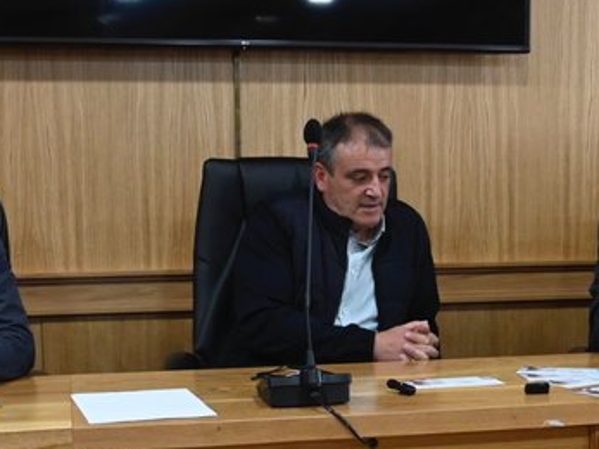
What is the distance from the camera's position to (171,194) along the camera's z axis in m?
3.31

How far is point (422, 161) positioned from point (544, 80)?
0.43 metres

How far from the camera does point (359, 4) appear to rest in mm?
3335

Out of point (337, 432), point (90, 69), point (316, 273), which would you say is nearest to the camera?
point (337, 432)

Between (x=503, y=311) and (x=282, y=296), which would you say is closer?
(x=282, y=296)

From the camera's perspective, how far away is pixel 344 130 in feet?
8.82

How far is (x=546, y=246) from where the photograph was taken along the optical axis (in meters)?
3.49

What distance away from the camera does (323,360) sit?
2.62 meters

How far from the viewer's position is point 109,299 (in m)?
3.26

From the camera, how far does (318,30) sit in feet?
10.9

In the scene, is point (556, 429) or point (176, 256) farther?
point (176, 256)

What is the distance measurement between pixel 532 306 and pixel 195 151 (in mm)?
1067

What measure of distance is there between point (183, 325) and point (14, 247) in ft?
1.61

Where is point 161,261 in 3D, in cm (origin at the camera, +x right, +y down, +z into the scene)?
(-37, 10, 331)

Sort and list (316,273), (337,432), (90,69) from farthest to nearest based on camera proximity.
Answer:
(90,69) > (316,273) > (337,432)

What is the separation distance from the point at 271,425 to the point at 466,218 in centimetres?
184

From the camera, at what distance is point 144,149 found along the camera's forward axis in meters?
3.29

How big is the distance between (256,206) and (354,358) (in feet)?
1.55

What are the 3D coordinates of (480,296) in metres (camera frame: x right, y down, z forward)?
(0.52, 0.20, 3.44)

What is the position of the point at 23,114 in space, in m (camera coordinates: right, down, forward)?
(-0.71, -0.28, 3.22)

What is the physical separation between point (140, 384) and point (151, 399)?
0.20m

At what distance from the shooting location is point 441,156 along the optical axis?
11.3ft

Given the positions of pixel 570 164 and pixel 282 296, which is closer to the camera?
pixel 282 296
